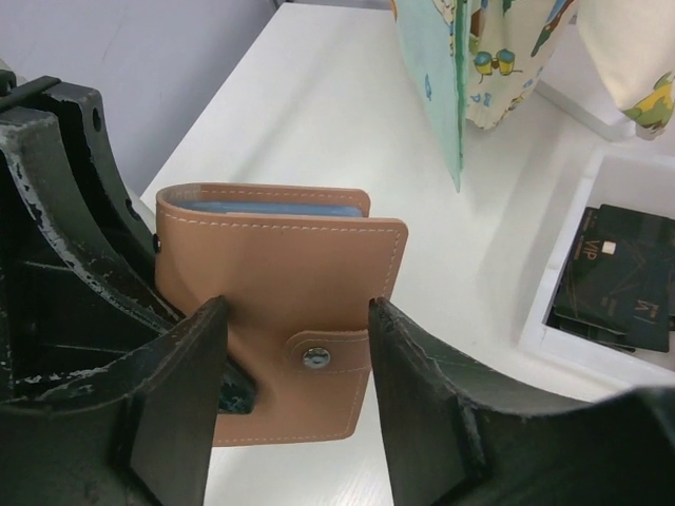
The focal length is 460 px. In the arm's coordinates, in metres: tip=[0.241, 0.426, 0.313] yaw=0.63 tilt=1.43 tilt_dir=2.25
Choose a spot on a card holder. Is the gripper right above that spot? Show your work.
Card holder: at (295, 268)
Where the gripper would land: (296, 305)
Offset right in the image ≈ 0.003 m
Offset up in the image ≈ 0.008 m
Image right, in the arm's axes = (cos(yaw), sin(yaw)) = (cos(0.63), sin(0.63)) = (0.808, 0.589)
Image up, in the arm's axes = (-sin(yaw), cos(yaw)) = (-0.589, 0.808)
Move = offset right × image right + offset up × image up = 0.003 × (0.808, 0.589) + 0.008 × (-0.589, 0.808) = (-0.002, 0.008) m
New position = tip + move = (0.241, 0.426) + (-0.002, 0.008) = (0.239, 0.434) m
Length of the move = √((-0.002)² + 0.008²) = 0.008 m
Lined up (within 0.02 m)? 0.008 < 0.02, so yes
